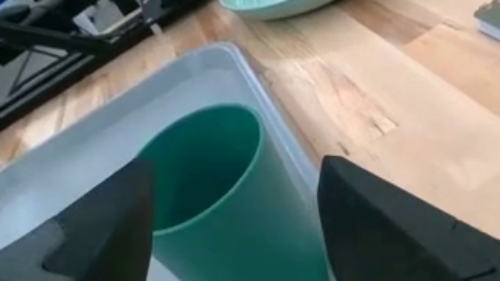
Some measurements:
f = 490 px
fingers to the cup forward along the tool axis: 0.077 meters
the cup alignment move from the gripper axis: 0.009 meters right / 0.078 meters down
